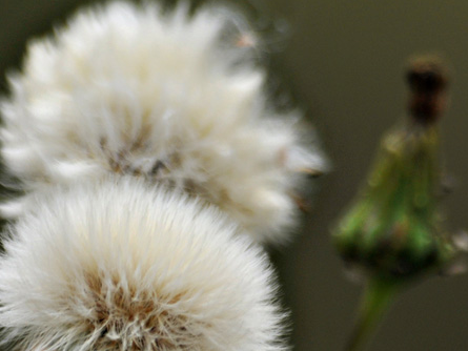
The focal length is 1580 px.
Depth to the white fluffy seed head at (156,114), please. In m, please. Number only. 0.134
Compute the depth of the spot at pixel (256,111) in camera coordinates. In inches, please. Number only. 5.5
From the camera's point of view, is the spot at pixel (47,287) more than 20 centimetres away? no
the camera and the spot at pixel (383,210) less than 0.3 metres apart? yes
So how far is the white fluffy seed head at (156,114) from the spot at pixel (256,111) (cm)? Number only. 1.1
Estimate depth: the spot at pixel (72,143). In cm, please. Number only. 13.3
